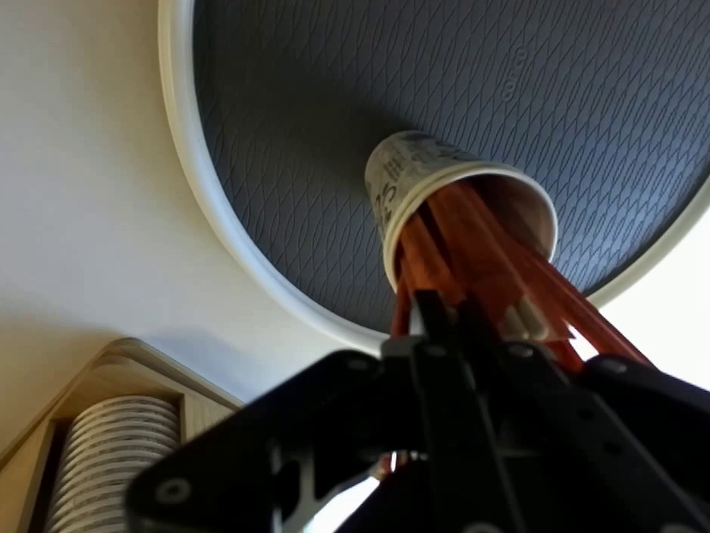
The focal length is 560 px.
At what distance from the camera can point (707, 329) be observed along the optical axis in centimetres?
58.3

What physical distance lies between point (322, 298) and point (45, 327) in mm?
194

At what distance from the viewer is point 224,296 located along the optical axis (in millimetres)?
409

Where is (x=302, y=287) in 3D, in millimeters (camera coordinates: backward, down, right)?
(-402, 15, -38)

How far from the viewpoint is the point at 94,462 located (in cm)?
33.8

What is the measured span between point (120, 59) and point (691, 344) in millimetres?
589

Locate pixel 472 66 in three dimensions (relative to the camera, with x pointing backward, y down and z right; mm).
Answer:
(-370, -132, 78)

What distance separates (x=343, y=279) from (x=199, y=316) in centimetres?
11.1

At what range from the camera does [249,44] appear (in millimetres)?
327

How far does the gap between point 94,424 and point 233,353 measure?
0.359 feet

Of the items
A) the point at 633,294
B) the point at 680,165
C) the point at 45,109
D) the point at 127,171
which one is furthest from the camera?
the point at 633,294

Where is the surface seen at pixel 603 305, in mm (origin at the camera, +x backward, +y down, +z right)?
(-475, 33, 210)

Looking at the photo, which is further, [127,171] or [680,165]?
[680,165]

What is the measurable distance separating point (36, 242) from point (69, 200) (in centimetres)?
3.7

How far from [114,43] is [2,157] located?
97 millimetres

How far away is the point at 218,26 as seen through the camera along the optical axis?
0.32 meters

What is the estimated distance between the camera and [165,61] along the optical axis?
0.32 meters

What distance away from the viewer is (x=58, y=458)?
35.6cm

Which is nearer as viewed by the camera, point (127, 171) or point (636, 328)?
point (127, 171)

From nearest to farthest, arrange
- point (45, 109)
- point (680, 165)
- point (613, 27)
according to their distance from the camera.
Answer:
point (45, 109), point (613, 27), point (680, 165)

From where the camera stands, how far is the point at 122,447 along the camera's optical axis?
1.138ft

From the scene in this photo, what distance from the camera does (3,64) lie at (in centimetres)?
31.1

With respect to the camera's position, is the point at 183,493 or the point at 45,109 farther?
the point at 45,109
